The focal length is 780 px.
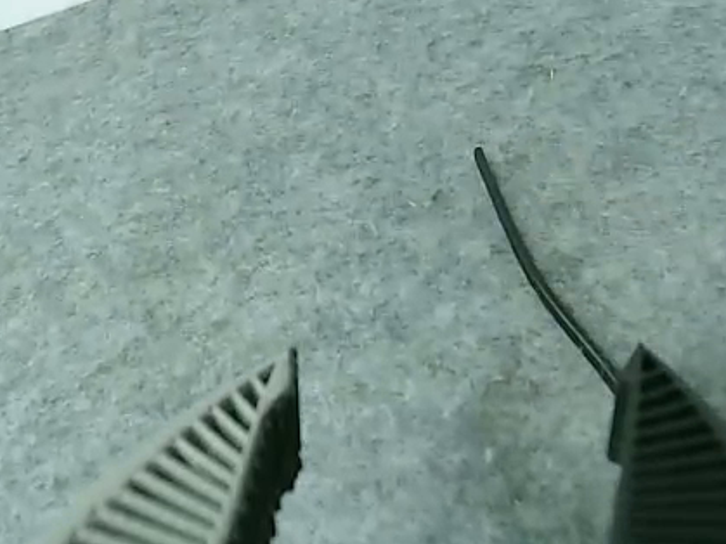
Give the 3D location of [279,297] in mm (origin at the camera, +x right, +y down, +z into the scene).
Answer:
(-27, 8, 254)

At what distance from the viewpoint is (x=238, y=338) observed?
0.814 ft

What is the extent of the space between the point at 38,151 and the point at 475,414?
0.779 feet

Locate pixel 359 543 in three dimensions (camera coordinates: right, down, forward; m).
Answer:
(-0.001, 0.067, 0.197)

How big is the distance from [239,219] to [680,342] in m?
0.15

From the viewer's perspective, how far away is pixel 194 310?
0.26m

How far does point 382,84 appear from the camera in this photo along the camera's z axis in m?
0.31

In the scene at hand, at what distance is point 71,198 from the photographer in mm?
318

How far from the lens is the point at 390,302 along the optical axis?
240 millimetres

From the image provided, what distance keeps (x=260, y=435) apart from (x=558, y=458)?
0.376 feet

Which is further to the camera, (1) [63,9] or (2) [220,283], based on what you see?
(1) [63,9]

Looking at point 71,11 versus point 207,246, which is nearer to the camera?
point 207,246

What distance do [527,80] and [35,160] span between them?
0.21 m

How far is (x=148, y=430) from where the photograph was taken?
23.5cm

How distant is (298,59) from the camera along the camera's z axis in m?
0.34

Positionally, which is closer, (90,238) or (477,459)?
(477,459)

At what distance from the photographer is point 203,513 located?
90mm
